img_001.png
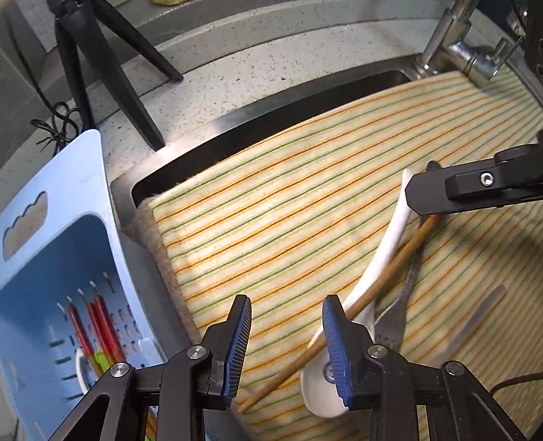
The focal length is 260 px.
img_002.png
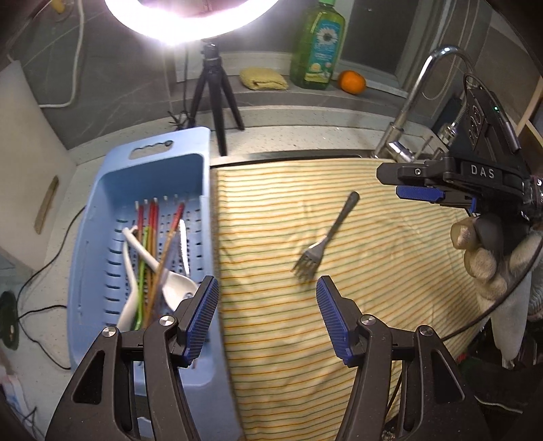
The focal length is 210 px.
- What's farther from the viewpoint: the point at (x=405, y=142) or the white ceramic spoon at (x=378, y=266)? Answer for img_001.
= point at (x=405, y=142)
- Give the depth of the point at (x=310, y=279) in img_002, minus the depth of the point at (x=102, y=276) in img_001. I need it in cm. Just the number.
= 5.3
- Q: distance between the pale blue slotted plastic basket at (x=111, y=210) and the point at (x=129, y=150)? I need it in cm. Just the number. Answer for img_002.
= 9.5
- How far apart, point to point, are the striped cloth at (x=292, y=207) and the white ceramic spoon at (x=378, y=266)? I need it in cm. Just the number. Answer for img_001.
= 6.7
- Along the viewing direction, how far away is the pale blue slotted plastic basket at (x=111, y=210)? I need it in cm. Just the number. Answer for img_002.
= 25.4
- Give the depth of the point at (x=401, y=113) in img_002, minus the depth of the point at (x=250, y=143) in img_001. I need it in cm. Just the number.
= 7.5
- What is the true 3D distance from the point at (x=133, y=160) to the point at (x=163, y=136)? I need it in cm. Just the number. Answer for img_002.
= 6.1
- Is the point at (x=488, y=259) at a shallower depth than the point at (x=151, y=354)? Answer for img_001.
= no
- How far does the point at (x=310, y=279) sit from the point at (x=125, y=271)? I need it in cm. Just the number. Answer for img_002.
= 24.8
